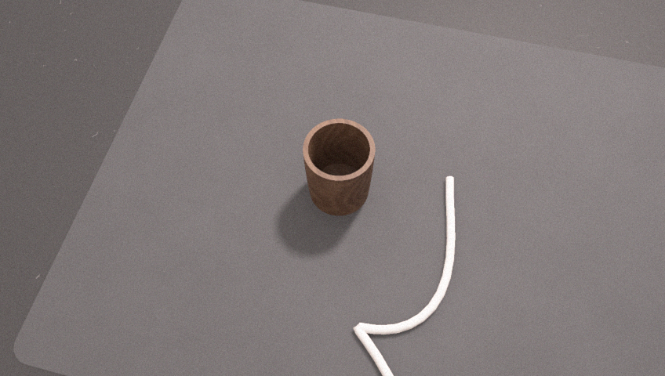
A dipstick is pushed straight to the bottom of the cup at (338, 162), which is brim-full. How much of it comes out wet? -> 5.8 centimetres.
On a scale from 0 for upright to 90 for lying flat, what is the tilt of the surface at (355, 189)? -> 2°.
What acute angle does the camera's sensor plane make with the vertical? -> 62°.
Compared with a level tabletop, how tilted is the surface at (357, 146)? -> 88°.
